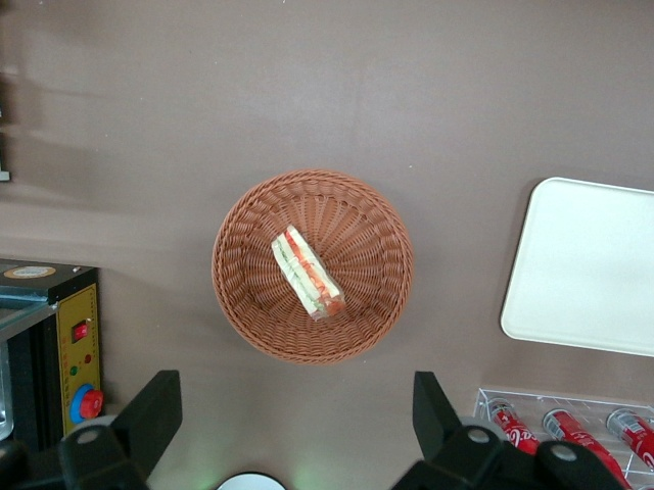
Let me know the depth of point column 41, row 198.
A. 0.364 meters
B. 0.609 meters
B
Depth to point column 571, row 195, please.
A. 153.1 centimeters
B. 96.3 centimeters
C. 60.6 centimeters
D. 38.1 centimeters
C
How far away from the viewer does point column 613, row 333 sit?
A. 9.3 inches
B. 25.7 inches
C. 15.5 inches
B
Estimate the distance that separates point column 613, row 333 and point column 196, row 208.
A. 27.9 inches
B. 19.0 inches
A
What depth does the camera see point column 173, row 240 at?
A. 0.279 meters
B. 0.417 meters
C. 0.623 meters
C
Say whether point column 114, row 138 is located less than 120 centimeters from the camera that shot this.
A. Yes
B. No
A
